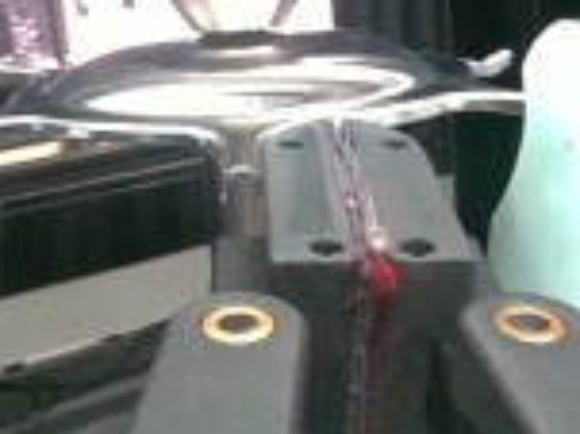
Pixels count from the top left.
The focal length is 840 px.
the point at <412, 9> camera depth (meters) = 2.55
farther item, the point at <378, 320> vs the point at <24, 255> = point at <24, 255>
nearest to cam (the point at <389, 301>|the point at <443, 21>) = point at <389, 301>
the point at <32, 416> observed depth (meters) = 2.03
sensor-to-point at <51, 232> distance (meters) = 1.97
